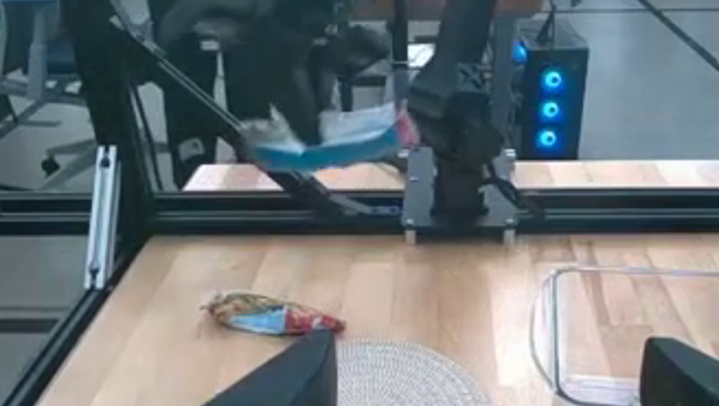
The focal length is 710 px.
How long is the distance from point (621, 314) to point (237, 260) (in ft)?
1.266

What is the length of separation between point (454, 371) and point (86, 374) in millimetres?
308

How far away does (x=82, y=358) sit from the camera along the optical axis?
0.627 m

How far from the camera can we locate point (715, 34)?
3.798 m

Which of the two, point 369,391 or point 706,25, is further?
point 706,25

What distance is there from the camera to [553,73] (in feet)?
8.063

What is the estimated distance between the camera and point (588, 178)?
852 mm

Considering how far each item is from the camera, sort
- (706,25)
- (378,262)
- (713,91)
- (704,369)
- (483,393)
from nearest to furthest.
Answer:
(704,369)
(483,393)
(378,262)
(713,91)
(706,25)

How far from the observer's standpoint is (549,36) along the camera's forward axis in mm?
2577

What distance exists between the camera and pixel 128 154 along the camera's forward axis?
2.539ft

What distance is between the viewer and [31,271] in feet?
7.531

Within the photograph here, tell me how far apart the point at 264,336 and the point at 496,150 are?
30.7 cm

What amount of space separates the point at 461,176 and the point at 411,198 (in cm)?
6.2

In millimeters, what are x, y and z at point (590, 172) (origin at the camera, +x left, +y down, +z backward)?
(-289, -38, -870)

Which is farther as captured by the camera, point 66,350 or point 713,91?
point 713,91

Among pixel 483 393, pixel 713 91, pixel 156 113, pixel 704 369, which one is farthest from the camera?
pixel 713 91

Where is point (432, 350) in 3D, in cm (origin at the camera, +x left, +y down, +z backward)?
(-6.4, 12.6, -60.0)

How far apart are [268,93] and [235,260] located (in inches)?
11.15

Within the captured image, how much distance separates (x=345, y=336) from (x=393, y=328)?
0.043 meters

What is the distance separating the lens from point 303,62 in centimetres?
50.0

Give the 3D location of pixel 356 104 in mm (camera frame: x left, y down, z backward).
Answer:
(1, -71, -533)

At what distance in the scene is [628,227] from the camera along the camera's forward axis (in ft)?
2.443

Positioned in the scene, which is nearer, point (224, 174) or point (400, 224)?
point (400, 224)
